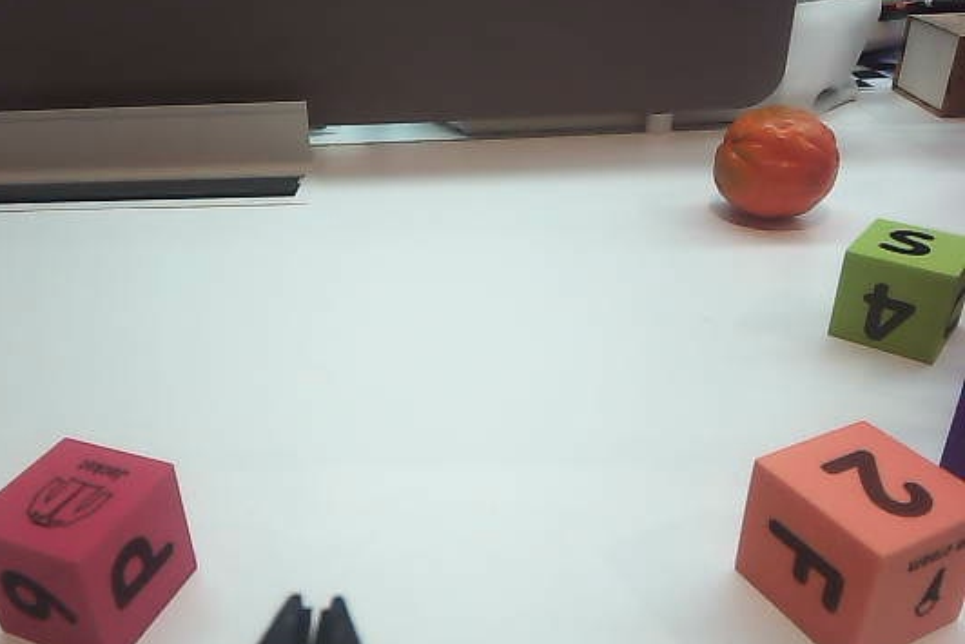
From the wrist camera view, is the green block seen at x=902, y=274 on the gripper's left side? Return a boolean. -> false
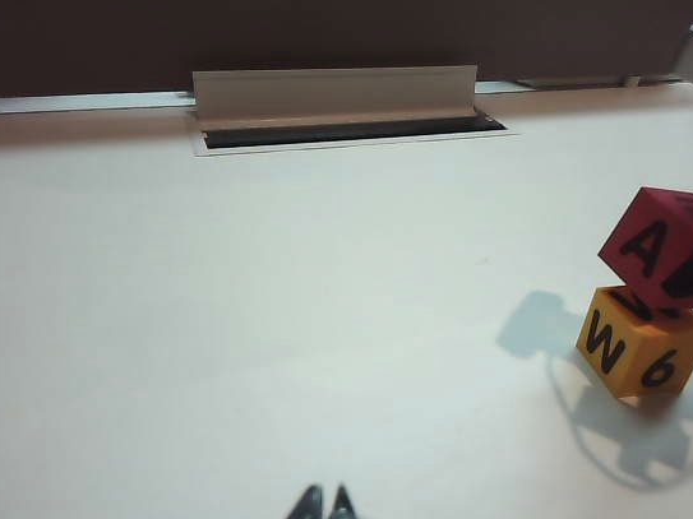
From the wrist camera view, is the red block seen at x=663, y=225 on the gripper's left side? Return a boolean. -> false
